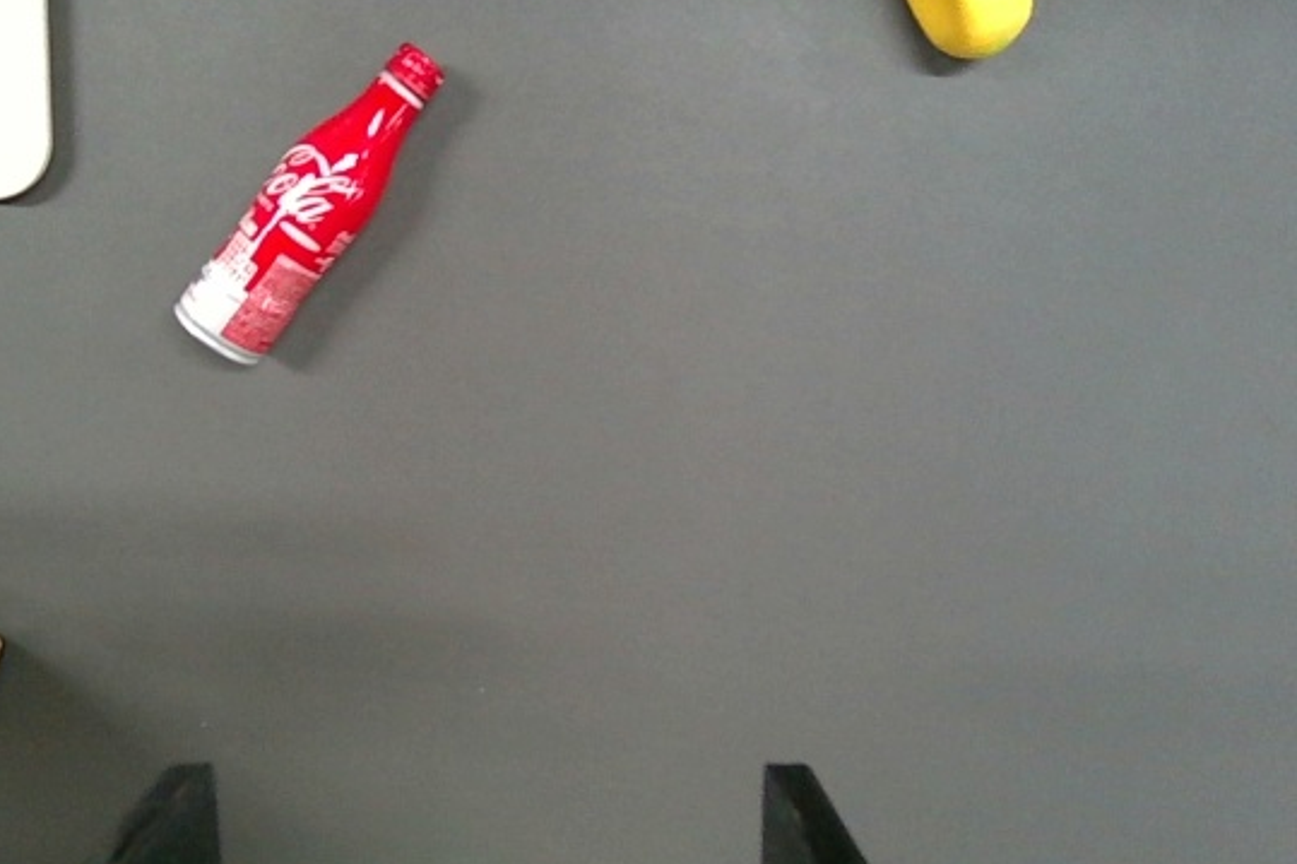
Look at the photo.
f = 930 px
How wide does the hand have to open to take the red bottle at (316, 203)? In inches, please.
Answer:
~2.0in
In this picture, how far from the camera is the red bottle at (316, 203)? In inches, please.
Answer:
~18.4in
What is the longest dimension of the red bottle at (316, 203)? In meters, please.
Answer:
~0.187m
